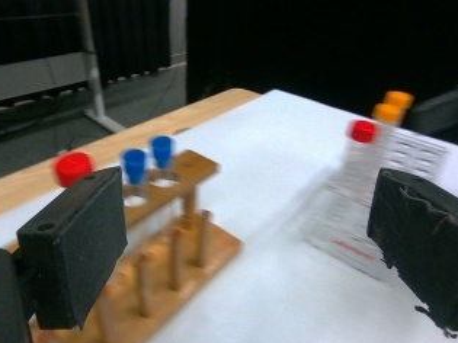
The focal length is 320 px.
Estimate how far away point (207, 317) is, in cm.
24.2
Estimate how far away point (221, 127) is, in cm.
51.3
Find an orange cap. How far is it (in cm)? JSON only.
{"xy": [399, 98], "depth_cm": 32.3}
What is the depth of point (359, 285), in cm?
27.4
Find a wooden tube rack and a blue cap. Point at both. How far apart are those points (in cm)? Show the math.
Wooden tube rack: pixel (137, 314), depth ≈ 22.5 cm
Blue cap: pixel (133, 156), depth ≈ 19.8 cm
Difference across the image ≈ 11.2 cm
Depth difference = 22.5 - 19.8 = 2.7 cm
Distance = √(difference across the image² + depth difference²) = √(11.2² + 2.7²) = 11.5 cm
